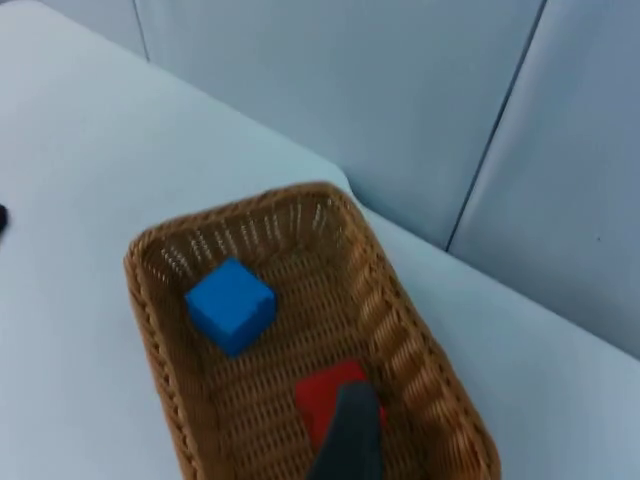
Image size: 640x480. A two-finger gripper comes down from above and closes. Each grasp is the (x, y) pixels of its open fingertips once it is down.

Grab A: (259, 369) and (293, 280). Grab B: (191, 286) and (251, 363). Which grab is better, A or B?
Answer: B

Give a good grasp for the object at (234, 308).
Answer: [[192, 341], [268, 283]]

